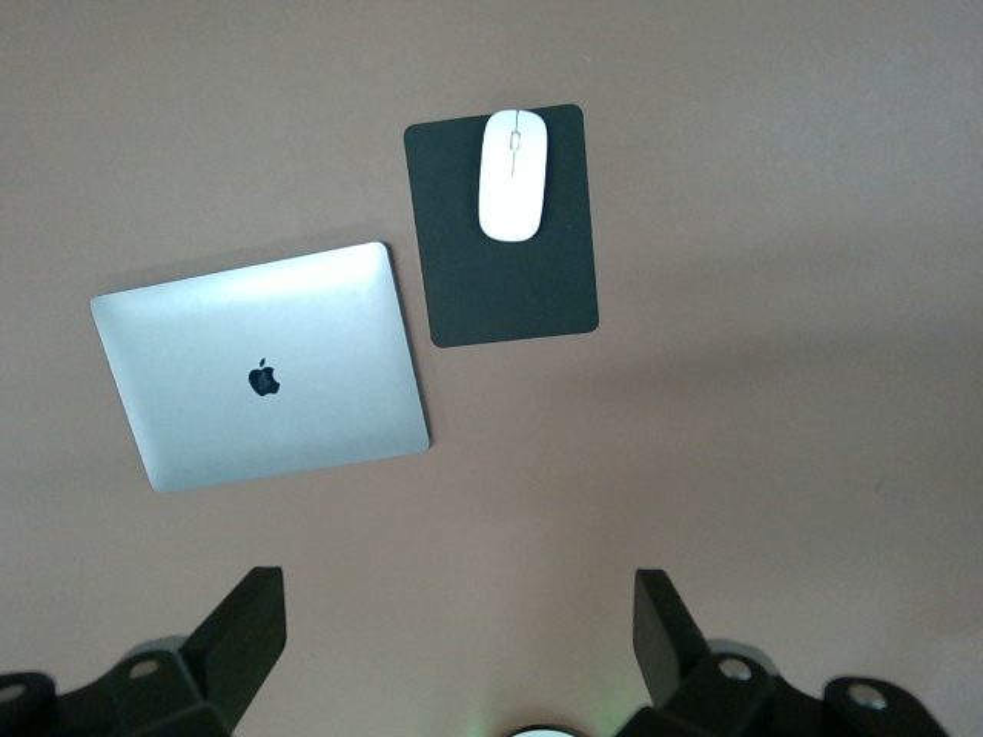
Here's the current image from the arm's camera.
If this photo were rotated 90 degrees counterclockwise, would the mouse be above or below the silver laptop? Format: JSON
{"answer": "above"}

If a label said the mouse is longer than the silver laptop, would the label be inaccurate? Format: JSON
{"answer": "yes"}

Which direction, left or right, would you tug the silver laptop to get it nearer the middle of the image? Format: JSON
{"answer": "right"}

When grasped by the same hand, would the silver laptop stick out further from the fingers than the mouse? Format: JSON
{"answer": "yes"}

